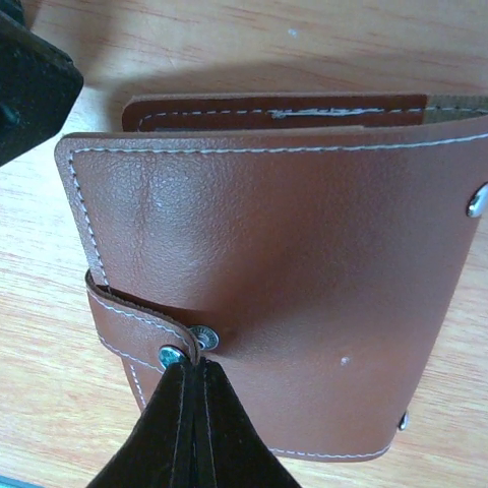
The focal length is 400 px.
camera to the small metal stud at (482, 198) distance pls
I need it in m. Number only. 0.068
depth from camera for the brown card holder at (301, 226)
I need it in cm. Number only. 7.5
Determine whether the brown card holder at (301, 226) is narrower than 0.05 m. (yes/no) no
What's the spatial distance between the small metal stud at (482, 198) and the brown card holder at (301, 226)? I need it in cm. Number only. 3.1
